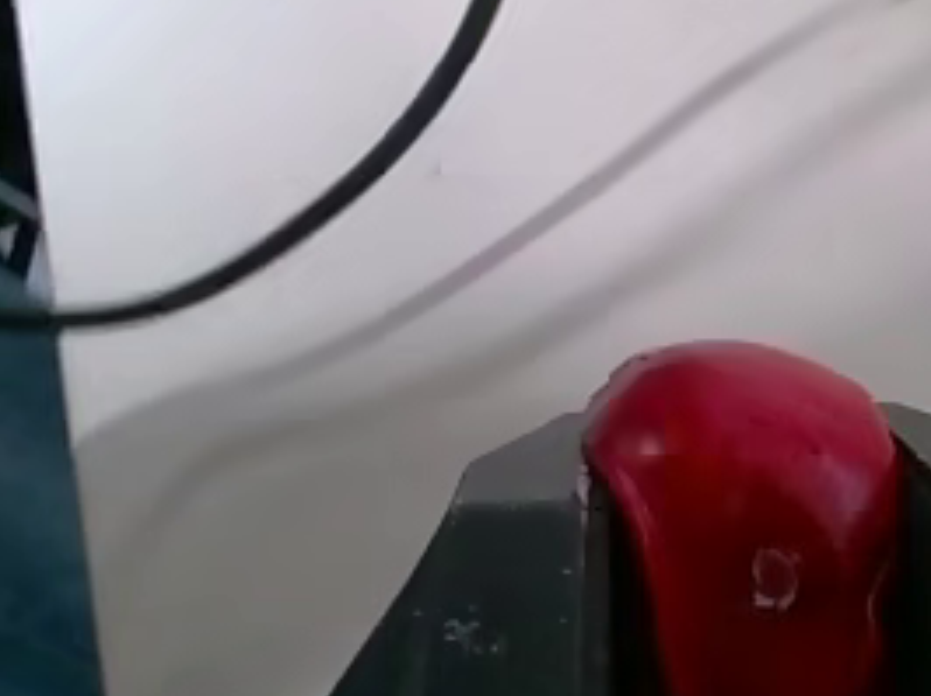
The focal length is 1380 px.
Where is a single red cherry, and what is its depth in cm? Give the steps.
Position in the image: (750, 617)
Opposite edges: (631, 584), (897, 584)
Span in the image = 897 - 631 = 266 px
Actual span ≈ 1.5 cm
Depth = focal length · actual span / span in the image = 1380 · 1.5 / 266 = 7.8 cm
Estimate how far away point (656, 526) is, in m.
0.078
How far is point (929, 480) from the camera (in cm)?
7.8
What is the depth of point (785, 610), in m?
0.077
